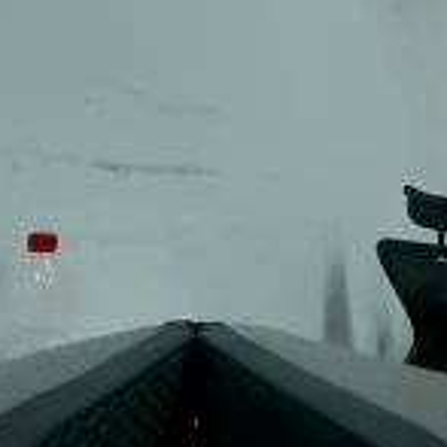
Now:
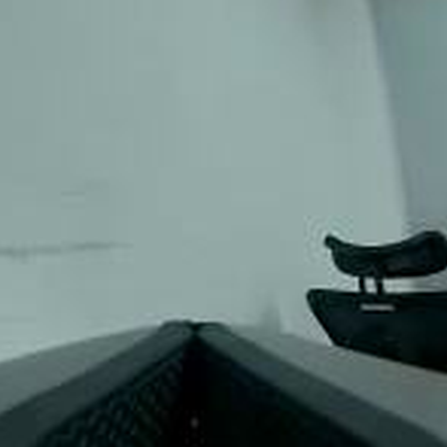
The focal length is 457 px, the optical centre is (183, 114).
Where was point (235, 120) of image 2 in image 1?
[319, 59]
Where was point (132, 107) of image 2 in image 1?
[229, 32]
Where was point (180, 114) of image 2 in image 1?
[272, 45]
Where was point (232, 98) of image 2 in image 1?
[317, 37]
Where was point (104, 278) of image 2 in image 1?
[197, 204]
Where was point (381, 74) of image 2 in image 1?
out of view
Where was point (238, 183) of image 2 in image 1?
[319, 125]
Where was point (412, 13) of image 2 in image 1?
out of view
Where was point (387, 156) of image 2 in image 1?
out of view
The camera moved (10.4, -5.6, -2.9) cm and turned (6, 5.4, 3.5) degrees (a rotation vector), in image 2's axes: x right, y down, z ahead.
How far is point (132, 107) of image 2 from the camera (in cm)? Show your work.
Match in image 1: (229, 32)
Lens distortion: small
With the camera's turn undone = (229, 32) rotated by (-6, -5.4, -3.5) degrees = (182, 80)
Disparity in x = 182 - 132 = 50 px
Pixels from centre = 182 - 183 = -1 px
Depth = (focal length · move right - pixels from centre · move ahead) / disparity = (457 · 10.4 - (-1) · (-2.9)) / 50 = (4752.8 - 2.9) / 50 = 4749.9 / 50 = 95.0 cm
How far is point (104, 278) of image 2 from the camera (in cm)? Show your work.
Match in image 1: (197, 204)
Lens distortion: too large to triangulate
Depth ≈ 78.5 cm
